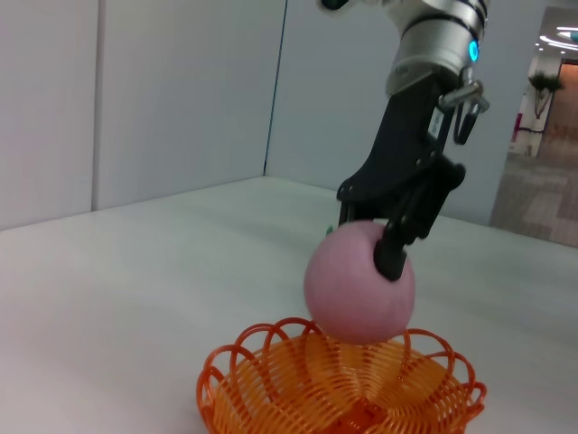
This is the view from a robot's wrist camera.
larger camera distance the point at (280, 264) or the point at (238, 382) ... the point at (280, 264)
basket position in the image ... (298, 390)
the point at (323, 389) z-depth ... 12.6 inches
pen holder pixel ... not in frame
